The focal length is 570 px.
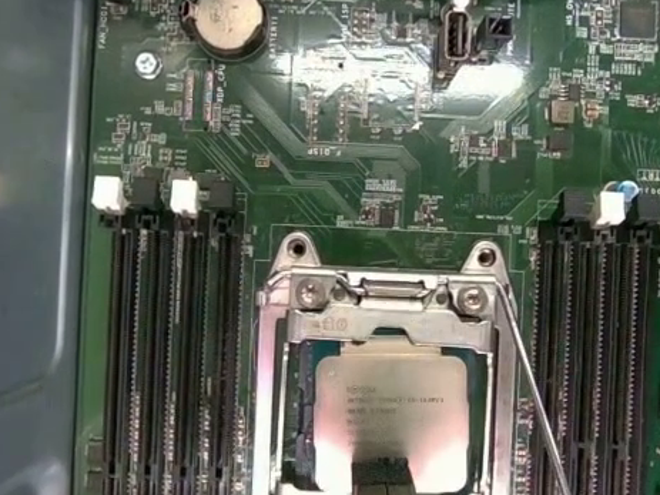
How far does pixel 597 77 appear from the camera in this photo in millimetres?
168

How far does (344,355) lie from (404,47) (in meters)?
0.09

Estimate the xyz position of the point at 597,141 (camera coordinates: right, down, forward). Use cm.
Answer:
(8.1, -3.2, 16.7)

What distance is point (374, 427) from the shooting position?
0.488 feet

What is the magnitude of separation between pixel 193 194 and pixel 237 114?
0.03 meters

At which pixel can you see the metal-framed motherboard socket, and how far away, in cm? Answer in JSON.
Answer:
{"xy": [388, 385], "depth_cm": 14.9}

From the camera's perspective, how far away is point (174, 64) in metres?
0.17

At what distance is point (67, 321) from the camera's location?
0.16 m

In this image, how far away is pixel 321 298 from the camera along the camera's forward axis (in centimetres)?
16.1

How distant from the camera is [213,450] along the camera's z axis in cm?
16.4

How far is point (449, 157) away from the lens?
16.8 cm

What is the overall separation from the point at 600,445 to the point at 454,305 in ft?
0.20

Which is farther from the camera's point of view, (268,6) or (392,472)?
(268,6)

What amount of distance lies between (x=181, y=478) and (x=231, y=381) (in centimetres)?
3.2

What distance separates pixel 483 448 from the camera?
0.16 metres

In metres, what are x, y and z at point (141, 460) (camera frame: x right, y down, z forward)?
(-0.054, 0.062, 0.164)

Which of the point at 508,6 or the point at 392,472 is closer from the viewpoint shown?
the point at 392,472
